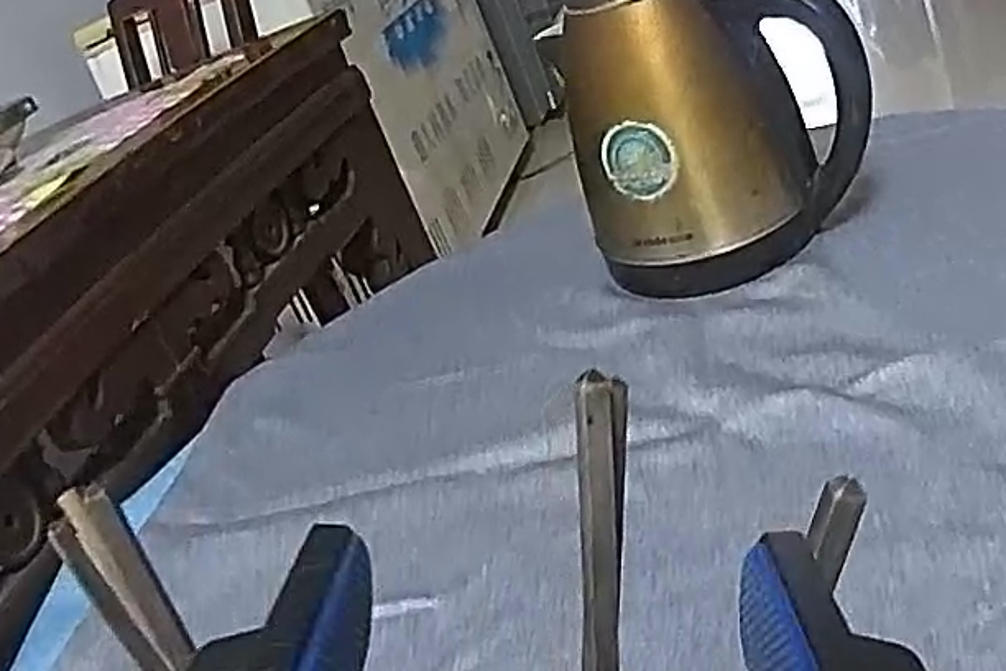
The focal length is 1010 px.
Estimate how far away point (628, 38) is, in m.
0.615
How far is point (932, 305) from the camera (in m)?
0.552
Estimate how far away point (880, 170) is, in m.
0.725
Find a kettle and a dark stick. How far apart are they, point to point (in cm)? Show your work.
Kettle: pixel (706, 183), depth ≈ 62.9 cm
Dark stick: pixel (595, 398), depth ≈ 20.0 cm
Gap in the image plane ≈ 12.6 cm
Depth gap = 62.9 - 20.0 = 42.9 cm
Total distance = √(gap in the image plane² + depth gap²) = √(12.6² + 42.9²) = 44.7 cm
